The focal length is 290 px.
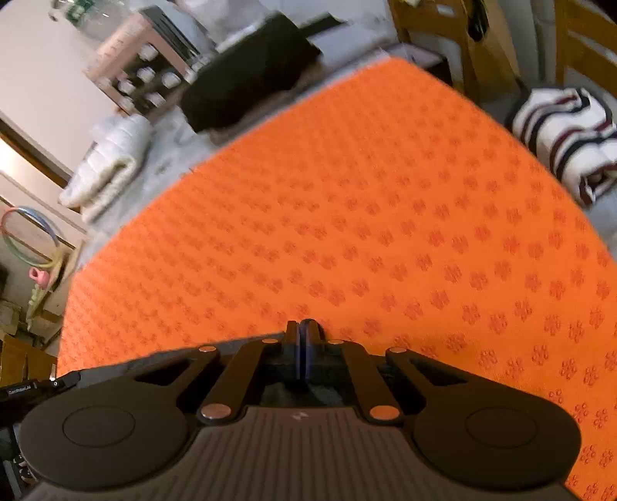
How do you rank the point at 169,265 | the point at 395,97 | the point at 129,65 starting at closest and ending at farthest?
the point at 395,97, the point at 169,265, the point at 129,65

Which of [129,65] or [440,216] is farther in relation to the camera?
[129,65]

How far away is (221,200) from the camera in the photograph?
32.0 centimetres

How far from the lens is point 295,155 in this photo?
29.2 centimetres

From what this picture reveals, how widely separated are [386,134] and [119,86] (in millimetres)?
882

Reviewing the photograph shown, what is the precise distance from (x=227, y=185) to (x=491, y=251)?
0.287 metres

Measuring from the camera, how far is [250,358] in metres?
0.087

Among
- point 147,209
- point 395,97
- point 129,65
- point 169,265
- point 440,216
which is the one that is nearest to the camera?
point 440,216

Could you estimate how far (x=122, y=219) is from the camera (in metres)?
0.495

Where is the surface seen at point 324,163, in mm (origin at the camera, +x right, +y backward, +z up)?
(22, -264, 92)

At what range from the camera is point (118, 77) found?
623mm

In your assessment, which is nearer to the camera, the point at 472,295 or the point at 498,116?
the point at 472,295

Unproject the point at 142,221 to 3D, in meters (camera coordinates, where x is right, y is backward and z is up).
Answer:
(-0.265, -0.424, 0.064)

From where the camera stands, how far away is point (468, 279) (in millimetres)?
153

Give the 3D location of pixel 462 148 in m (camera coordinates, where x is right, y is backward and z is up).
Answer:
(0.131, -0.194, 0.091)

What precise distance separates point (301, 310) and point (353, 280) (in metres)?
0.043

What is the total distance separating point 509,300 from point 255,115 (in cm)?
38.2

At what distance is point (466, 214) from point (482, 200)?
0.71 inches

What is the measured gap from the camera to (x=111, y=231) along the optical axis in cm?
50.4

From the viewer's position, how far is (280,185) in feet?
0.919

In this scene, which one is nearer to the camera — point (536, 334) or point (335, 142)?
point (536, 334)

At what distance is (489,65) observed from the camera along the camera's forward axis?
48.8 cm

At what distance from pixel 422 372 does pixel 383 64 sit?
38.2 centimetres
